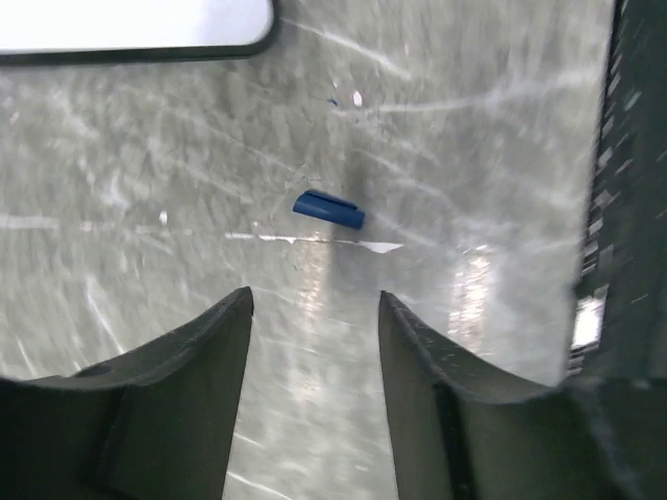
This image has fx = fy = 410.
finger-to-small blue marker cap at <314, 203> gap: 10.2 cm
